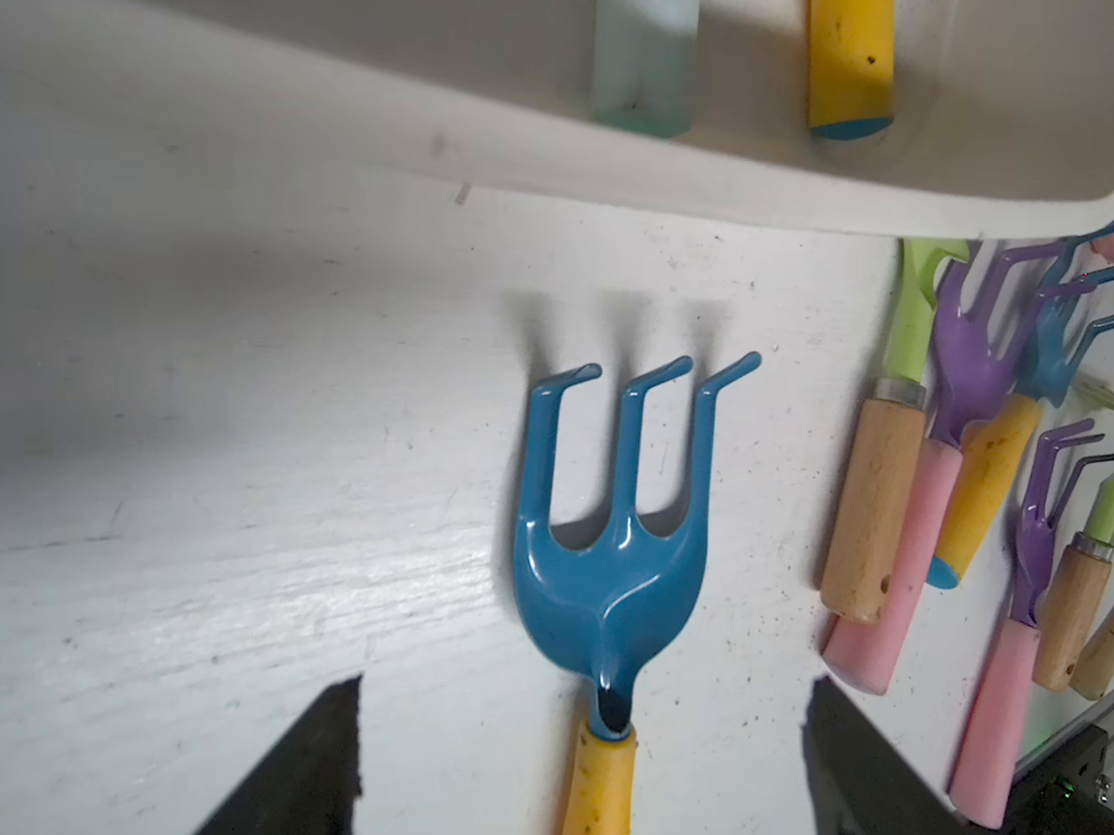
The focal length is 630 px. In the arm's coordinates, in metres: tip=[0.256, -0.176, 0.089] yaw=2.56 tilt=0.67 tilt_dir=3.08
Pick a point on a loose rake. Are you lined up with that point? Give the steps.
Loose rake: pixel (608, 542)
Where the gripper would land if lowered vertically: (407, 524)
Offset right in the picture ~ 0.057 m
Offset up in the picture ~ -0.016 m
Picture right, in the arm's axes = (cos(yaw), sin(yaw)) = (cos(2.56), sin(2.56)) = (-0.836, 0.549)
Picture up, in the arm's axes = (-sin(yaw), cos(yaw)) = (-0.549, -0.836)
Move = offset right * picture right + offset up * picture up = 0.057 * (-0.836, 0.549) + (-0.016) * (-0.549, -0.836) = (-0.039, 0.045) m
New position = tip + move = (0.256, -0.176) + (-0.039, 0.045) = (0.217, -0.131) m
Length of the move = sqrt((-0.039)**2 + 0.045**2) = 0.060 m
Lined up (within 0.02 m)? 0.060 >= 0.02, so no
